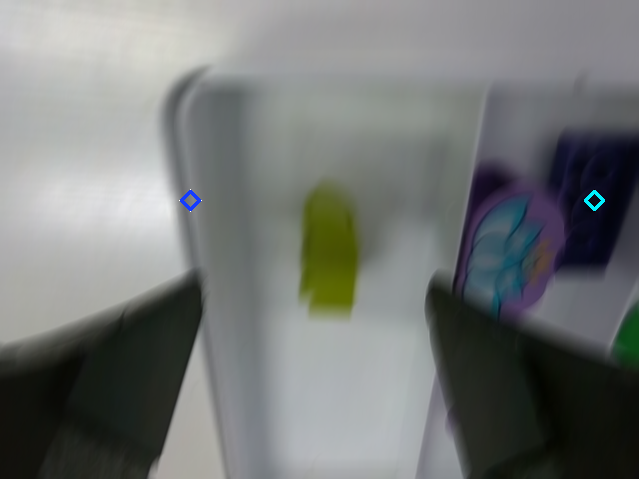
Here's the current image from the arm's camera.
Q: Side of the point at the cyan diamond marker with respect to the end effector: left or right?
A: The point at the cyan diamond marker lies to the gripper's right.
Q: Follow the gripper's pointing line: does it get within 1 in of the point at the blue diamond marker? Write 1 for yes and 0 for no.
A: 0
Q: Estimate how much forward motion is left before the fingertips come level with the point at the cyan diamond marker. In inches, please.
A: Along the tool axis, the point at the cyan diamond marker sits beyond the tool tip by 1.6 in.
